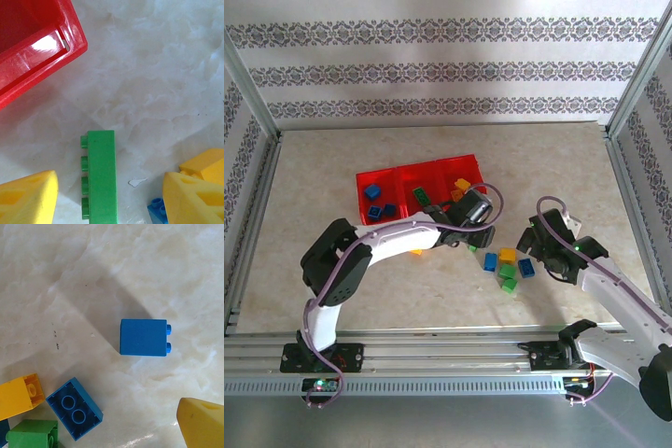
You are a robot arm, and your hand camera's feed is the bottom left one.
The alignment correction needed for the small blue square brick @ (144, 337) in the end effector's frame is 5 cm to the right and 0 cm up.
